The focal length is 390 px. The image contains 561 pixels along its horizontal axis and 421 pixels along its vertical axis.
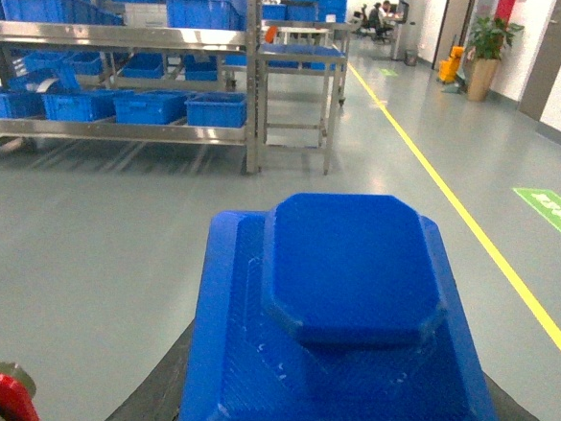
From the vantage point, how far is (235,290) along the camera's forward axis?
0.066m

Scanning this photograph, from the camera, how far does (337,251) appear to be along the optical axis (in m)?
0.063

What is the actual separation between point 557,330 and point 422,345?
186.3 centimetres

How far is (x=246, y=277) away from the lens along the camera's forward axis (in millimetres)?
68

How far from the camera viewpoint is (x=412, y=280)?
6.0cm

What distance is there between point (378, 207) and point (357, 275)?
0.62 inches

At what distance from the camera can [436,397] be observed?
59 millimetres

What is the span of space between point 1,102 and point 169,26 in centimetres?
117.0

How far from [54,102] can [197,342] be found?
9.492 feet

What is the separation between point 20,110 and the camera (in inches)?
97.80

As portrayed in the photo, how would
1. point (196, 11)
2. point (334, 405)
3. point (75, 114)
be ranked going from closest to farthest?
point (334, 405), point (196, 11), point (75, 114)

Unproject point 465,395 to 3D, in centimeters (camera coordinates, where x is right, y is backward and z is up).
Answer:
(2.9, -6.0, -2.9)

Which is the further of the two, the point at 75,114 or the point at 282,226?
the point at 75,114

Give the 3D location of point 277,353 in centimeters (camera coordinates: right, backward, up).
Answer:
(0.0, -6.0, -2.3)

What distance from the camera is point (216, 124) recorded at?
248.9 centimetres

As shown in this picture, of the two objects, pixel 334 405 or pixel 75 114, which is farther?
pixel 75 114

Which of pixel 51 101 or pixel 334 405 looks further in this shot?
pixel 51 101

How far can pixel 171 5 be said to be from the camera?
2.147 meters

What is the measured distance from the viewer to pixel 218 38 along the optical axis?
2.244 metres

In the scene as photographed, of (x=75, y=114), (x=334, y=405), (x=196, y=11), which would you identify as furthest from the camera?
(x=75, y=114)

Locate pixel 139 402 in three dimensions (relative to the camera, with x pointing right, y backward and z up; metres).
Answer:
(-0.024, -0.063, -0.032)

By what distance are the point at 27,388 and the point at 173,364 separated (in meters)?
0.381

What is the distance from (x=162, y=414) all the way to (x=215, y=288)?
2.2cm
